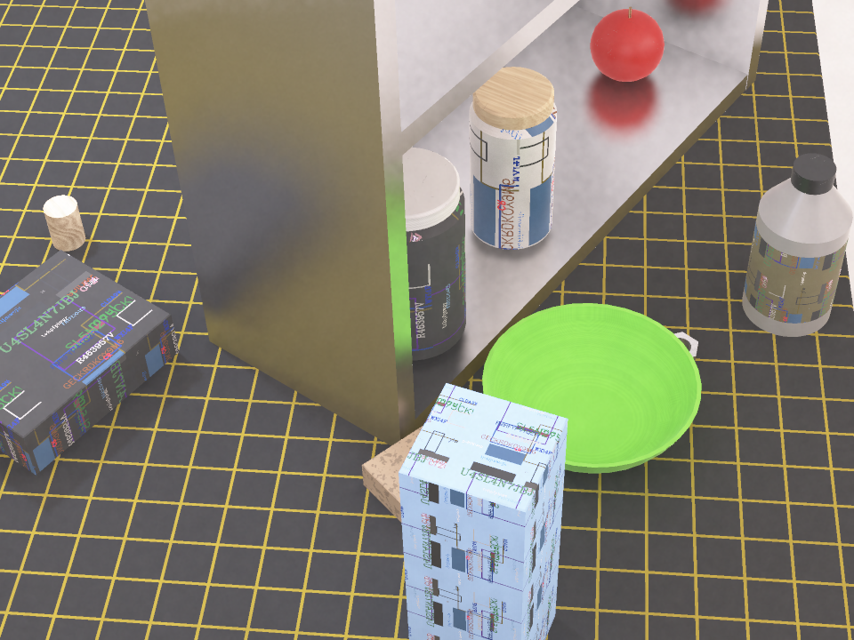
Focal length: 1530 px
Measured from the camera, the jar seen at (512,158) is 1.129 m away.
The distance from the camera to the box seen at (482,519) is 0.825 m.
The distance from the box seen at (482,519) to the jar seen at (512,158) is 0.381 m.
